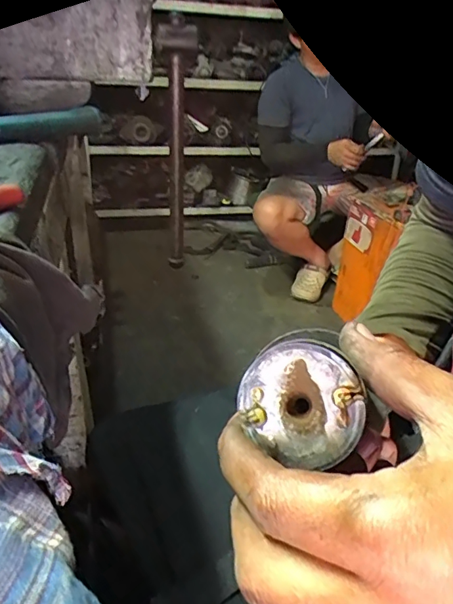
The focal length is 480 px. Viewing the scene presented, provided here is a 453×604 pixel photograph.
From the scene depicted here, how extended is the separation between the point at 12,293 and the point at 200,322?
170.8 cm

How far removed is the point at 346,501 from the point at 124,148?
2.58m

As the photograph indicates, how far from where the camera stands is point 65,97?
23.74 inches

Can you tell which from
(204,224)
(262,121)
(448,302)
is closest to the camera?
(448,302)

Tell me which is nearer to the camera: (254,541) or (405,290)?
(254,541)

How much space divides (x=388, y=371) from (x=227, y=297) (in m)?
1.96

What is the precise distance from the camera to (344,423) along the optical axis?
0.18 metres

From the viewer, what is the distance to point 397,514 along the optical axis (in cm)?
12.5

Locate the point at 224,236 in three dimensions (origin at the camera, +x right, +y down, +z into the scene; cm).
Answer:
(-0.9, -37.2, 276.1)

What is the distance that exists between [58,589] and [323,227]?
2.14 m

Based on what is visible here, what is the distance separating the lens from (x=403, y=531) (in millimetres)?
121

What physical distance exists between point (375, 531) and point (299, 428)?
63 mm

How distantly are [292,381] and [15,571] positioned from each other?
0.358ft

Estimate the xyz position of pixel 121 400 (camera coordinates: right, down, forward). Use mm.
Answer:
(-348, 324, 1600)

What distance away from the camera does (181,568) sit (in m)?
0.40

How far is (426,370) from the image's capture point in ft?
0.58

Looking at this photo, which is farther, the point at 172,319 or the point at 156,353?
the point at 172,319

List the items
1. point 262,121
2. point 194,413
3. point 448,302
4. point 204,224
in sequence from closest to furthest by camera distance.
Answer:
point 448,302
point 194,413
point 262,121
point 204,224

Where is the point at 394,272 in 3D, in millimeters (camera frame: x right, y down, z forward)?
(142, -25, 411)

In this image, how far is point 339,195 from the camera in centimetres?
208.6

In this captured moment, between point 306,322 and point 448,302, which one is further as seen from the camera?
point 306,322

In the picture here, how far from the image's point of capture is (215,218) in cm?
284.9

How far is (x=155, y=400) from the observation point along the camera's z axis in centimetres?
166.3
